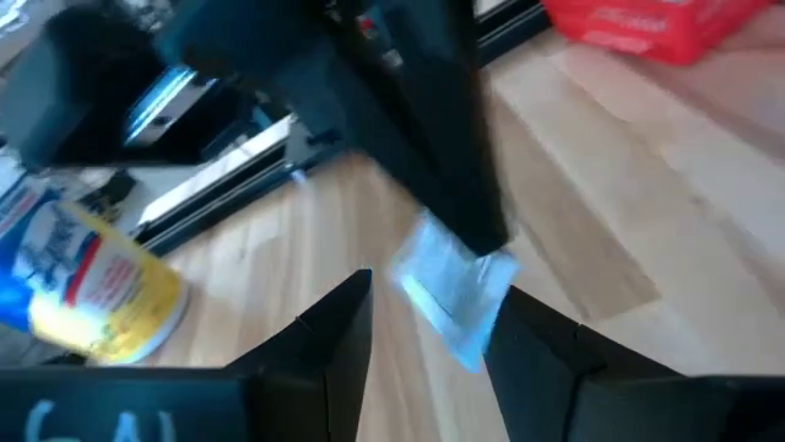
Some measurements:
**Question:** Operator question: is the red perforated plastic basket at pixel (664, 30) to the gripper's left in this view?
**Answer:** no

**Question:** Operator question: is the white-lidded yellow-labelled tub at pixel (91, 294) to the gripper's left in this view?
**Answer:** yes

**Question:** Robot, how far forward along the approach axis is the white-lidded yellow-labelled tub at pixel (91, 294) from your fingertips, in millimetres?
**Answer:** 208 millimetres

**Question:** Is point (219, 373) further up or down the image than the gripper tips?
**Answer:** down

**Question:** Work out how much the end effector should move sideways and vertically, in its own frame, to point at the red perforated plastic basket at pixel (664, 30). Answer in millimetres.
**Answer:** right: 174 millimetres; up: 89 millimetres

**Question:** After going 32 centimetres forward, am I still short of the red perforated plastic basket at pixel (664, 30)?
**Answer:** no

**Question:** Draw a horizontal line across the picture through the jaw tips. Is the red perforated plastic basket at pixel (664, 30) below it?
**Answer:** no

